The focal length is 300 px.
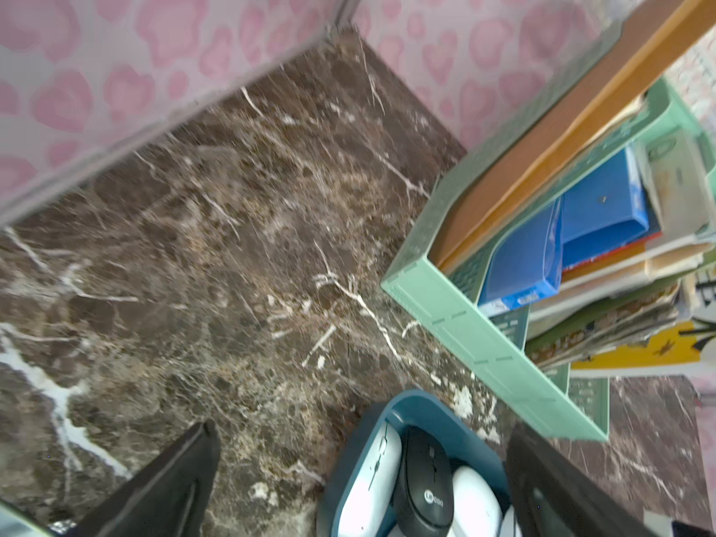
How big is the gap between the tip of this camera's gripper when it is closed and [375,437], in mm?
202

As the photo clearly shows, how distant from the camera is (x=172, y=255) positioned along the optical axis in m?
0.30

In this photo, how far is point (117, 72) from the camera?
0.30 meters

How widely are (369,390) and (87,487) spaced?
24.2 centimetres

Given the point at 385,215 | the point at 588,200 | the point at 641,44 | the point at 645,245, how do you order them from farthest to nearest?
1. the point at 385,215
2. the point at 588,200
3. the point at 645,245
4. the point at 641,44

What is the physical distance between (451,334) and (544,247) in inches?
5.71

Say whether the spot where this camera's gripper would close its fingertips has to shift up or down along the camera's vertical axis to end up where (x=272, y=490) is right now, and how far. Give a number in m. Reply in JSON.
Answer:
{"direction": "down", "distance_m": 0.134}

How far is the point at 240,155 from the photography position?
0.37m

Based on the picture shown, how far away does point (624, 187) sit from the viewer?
300mm

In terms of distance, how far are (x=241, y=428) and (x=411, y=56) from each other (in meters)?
0.65

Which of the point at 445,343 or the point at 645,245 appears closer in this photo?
the point at 645,245

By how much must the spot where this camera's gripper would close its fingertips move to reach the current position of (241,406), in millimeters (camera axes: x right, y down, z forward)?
(-108, 69, 182)

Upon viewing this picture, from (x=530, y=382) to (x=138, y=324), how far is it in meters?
0.43

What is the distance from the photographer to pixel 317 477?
286 mm

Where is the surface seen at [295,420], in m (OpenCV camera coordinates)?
(-0.061, 0.139, 0.294)

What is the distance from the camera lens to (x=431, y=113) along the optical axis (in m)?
0.60

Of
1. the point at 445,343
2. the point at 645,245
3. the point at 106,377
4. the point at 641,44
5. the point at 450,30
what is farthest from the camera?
the point at 450,30

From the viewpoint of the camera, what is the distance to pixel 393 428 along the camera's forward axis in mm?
307

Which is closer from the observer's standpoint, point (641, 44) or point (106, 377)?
point (641, 44)

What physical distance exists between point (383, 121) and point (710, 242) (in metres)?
0.43

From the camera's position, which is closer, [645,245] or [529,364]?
[645,245]

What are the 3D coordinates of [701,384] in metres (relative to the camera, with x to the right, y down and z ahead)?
(0.850, 0.269, 0.739)

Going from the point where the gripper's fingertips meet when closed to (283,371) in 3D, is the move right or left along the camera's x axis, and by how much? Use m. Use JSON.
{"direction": "left", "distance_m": 0.077}

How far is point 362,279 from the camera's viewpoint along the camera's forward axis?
38.7 cm

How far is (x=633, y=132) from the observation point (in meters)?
0.31

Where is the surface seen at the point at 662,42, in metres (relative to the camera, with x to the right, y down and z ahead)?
(0.157, -0.109, 0.154)

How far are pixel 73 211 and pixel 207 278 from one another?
0.12m
